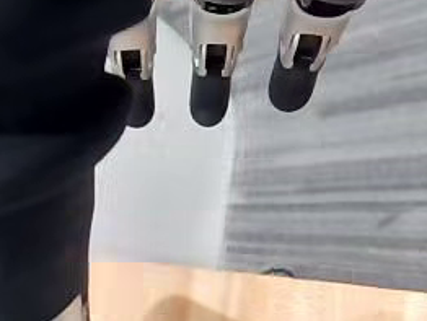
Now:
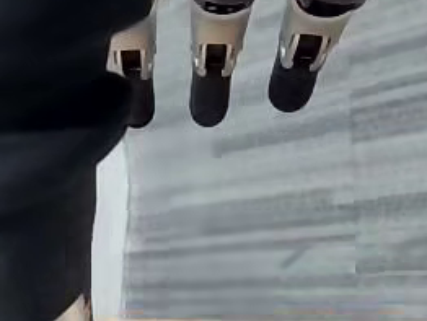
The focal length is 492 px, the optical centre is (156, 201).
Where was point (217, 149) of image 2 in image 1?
[323, 111]
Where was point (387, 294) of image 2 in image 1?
out of view
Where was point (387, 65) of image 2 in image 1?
out of view
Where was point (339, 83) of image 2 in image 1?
out of view
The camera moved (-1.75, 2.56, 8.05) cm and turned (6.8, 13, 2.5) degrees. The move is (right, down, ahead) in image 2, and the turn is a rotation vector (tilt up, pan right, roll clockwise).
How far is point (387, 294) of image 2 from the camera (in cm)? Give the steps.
Same point in image 1: out of view, so can't triangulate
Depth ≈ 58.8 cm
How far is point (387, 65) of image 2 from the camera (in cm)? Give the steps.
Same point in image 1: out of view, so can't triangulate
Depth ≈ 66.1 cm
